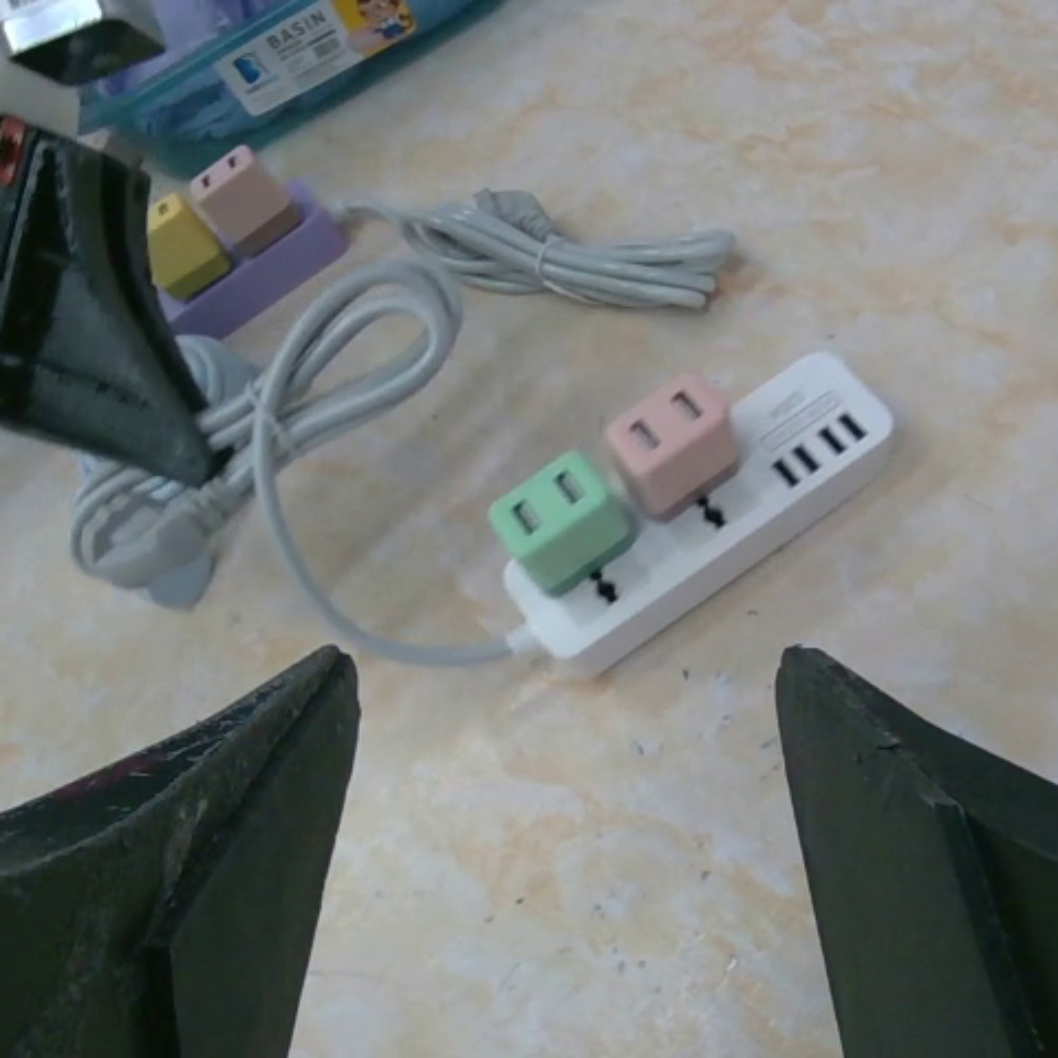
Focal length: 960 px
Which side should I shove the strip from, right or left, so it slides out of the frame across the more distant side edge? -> right
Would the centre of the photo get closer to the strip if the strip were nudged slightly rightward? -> no
